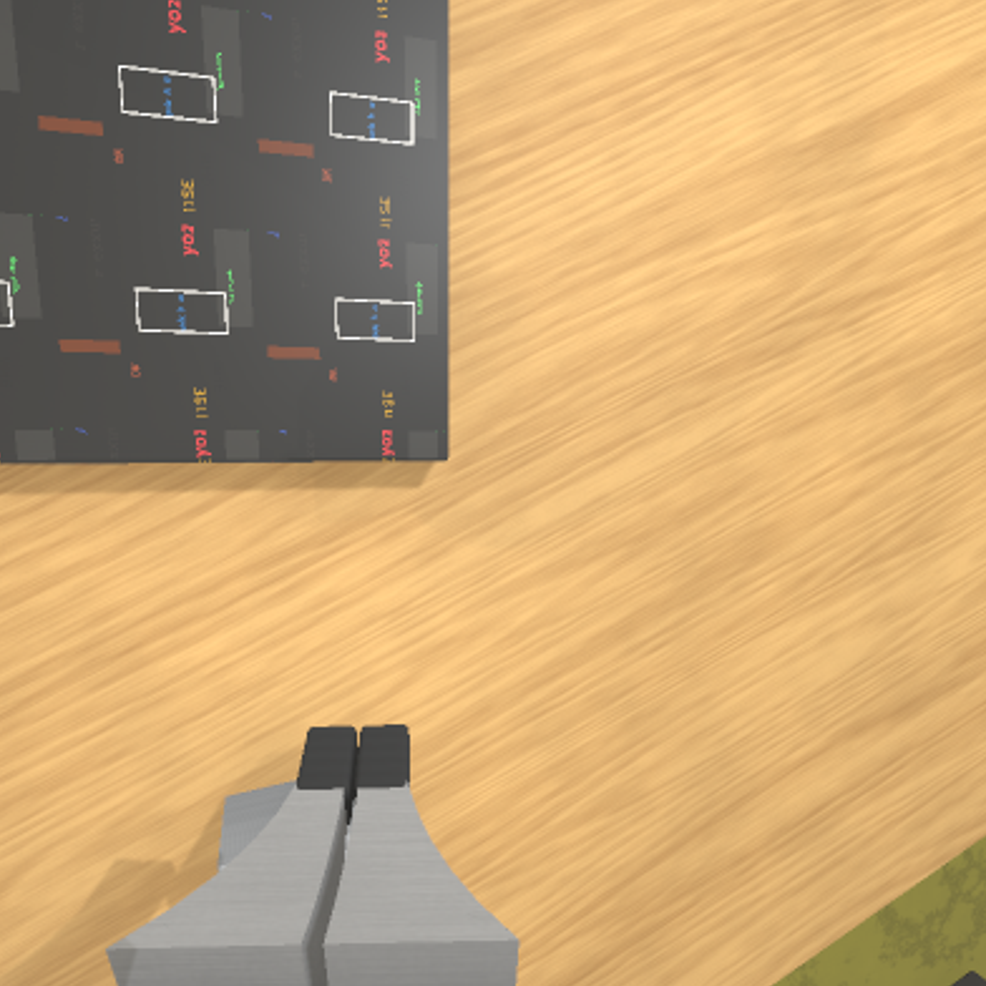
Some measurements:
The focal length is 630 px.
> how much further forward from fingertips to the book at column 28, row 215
Around 98 mm
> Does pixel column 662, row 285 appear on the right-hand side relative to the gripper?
Yes
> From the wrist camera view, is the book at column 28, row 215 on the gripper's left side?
Yes
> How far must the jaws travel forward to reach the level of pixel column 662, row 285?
Around 153 mm
